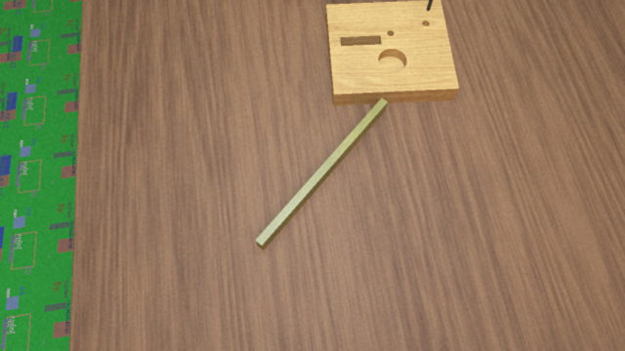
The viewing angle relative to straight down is 23°.
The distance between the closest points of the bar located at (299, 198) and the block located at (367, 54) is 0.6 centimeters.
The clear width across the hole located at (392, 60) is 3.8 centimeters.
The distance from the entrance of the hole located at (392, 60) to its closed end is 1.7 centimeters.
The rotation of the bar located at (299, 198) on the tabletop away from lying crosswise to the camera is 51°.
